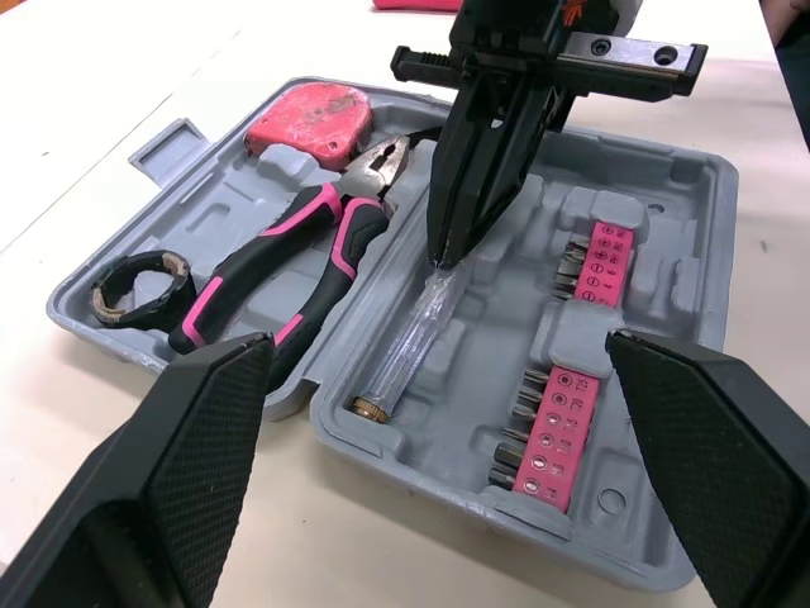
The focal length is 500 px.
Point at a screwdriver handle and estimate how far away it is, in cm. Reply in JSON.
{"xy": [317, 209], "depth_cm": 22.9}
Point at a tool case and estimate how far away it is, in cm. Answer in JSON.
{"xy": [673, 195], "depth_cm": 24.1}
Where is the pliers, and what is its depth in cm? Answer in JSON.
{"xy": [349, 203], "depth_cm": 23.0}
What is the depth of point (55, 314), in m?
0.20
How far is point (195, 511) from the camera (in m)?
0.07
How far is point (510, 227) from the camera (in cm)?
21.9
